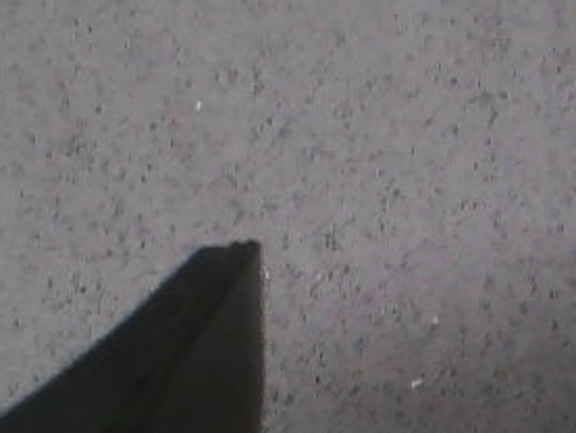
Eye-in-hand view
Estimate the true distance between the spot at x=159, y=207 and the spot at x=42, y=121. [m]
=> approx. 0.079 m
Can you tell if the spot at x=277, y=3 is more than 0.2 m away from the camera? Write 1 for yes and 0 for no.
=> 1
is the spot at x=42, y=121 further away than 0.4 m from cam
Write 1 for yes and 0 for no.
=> 1
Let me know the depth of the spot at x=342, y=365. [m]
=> approx. 0.429 m
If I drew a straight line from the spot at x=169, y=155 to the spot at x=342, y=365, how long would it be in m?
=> approx. 0.131 m
